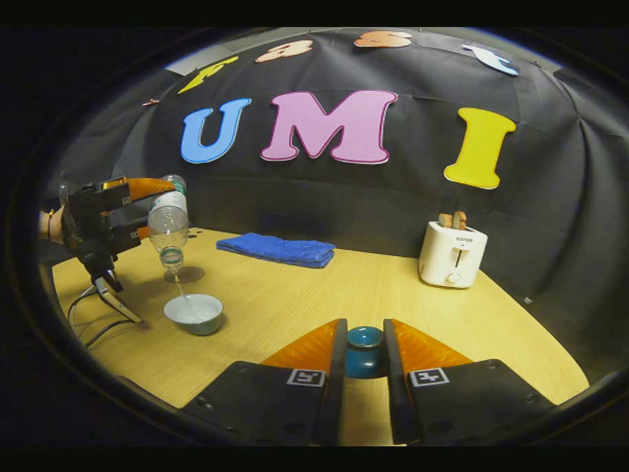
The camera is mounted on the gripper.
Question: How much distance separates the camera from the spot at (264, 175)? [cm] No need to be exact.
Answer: About 61cm

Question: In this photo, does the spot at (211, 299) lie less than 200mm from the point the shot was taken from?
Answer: No

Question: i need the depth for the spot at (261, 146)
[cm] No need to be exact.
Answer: About 57cm

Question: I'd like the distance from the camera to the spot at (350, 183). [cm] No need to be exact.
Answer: About 54cm

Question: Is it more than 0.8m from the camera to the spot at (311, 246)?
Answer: No

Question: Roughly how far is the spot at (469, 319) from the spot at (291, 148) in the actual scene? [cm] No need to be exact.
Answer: About 63cm

